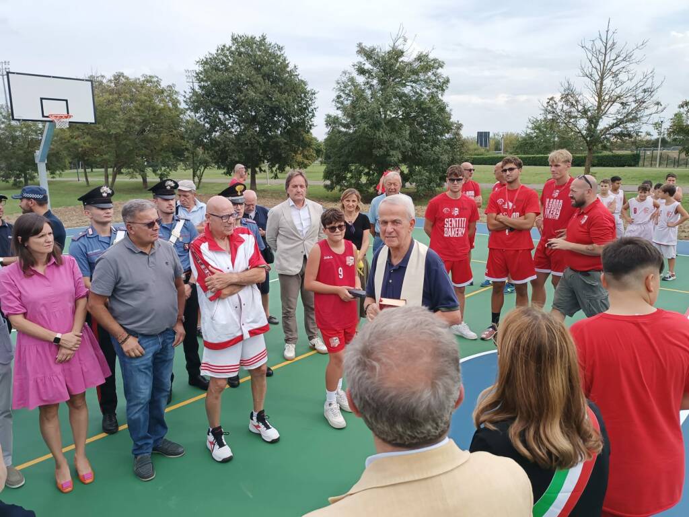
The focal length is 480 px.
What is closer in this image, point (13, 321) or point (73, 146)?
point (13, 321)

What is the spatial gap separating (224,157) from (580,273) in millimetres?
22762

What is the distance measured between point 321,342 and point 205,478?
2.66 meters

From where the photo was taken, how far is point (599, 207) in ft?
16.0

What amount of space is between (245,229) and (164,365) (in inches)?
50.3

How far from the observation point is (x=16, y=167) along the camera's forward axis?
31906mm

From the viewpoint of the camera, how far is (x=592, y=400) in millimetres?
2164

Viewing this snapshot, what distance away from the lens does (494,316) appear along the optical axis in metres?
6.28

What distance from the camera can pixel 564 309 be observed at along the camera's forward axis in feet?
16.4

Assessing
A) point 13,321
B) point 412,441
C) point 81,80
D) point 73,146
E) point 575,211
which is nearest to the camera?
point 412,441

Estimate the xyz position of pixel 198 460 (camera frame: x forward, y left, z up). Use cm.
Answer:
(379, 115, -159)

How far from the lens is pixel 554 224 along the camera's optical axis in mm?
6078

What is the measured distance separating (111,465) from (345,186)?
22.2 m

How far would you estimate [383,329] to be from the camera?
1.24m

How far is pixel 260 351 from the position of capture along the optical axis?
149 inches

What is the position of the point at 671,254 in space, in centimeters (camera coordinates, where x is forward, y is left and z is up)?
(905, -617, 8)

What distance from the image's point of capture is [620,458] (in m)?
2.13

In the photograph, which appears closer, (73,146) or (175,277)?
(175,277)

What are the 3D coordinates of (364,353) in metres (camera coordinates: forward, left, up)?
(1.22, -0.05, -0.24)

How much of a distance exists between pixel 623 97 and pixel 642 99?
648 millimetres

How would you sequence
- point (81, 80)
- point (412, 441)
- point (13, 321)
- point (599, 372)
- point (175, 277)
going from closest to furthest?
point (412, 441) → point (599, 372) → point (13, 321) → point (175, 277) → point (81, 80)

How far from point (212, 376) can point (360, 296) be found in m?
1.33

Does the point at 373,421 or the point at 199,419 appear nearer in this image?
the point at 373,421
